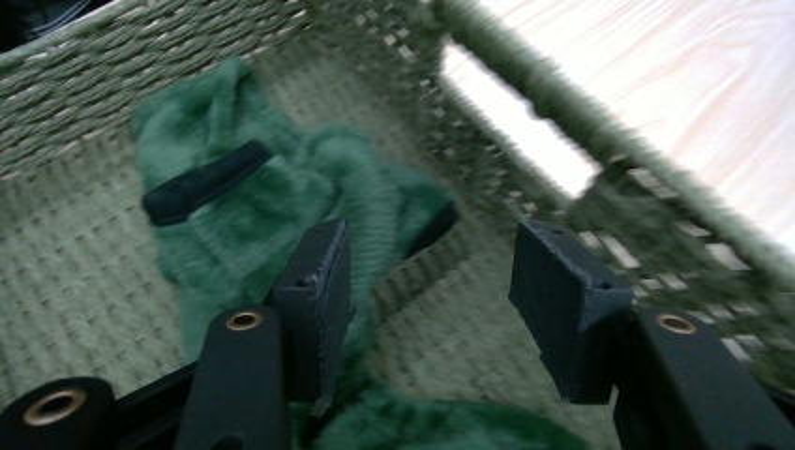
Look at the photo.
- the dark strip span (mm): 53
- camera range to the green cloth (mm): 165
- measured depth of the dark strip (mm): 158
